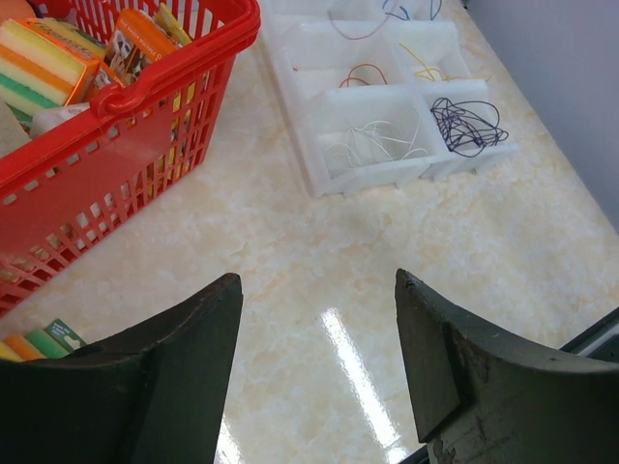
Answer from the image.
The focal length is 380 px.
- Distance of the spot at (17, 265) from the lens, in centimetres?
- Its depth is about 32.2 centimetres.
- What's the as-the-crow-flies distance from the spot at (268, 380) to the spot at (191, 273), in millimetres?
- About 155 millimetres, straight-line.
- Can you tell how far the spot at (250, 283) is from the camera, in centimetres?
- About 46.5 centimetres.
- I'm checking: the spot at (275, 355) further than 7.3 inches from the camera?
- yes
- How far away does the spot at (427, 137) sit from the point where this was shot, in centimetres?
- 52.4 centimetres from the camera.
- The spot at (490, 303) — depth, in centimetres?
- It's 55.1 centimetres away.
